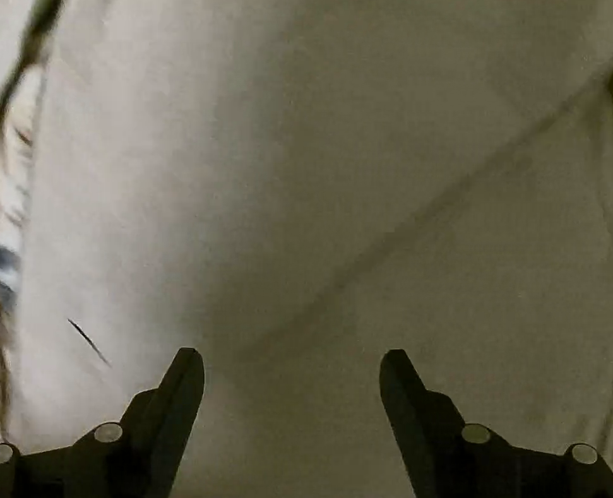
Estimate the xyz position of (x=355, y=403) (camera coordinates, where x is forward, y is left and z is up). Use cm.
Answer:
(16.0, -2.2, -6.7)

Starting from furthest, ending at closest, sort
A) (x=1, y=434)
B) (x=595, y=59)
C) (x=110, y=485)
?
(x=1, y=434), (x=595, y=59), (x=110, y=485)

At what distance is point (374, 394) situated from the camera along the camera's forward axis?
0.159 m

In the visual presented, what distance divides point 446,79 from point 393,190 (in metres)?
0.056

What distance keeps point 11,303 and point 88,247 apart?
2.74 inches

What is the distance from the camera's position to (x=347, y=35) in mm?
154

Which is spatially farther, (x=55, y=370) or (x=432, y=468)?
(x=55, y=370)

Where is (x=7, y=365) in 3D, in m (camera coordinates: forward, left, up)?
(0.174, 0.178, -0.069)

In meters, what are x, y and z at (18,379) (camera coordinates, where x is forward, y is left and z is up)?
(0.174, 0.169, -0.076)

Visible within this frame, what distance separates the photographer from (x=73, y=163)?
0.541ft

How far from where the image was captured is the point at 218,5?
158 millimetres

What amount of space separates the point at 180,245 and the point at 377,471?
139 millimetres

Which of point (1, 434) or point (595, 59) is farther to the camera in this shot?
point (1, 434)

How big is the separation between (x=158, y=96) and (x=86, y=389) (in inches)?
5.93

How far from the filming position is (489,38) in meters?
0.147

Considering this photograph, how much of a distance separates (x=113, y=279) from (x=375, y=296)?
0.118m

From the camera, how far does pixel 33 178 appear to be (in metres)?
0.168

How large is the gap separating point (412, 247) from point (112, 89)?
0.517 ft

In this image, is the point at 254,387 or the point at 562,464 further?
the point at 254,387

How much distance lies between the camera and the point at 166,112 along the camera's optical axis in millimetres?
160

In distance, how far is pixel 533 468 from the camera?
6.6 cm

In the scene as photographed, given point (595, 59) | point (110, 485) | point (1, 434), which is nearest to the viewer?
point (110, 485)

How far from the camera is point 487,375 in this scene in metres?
0.153
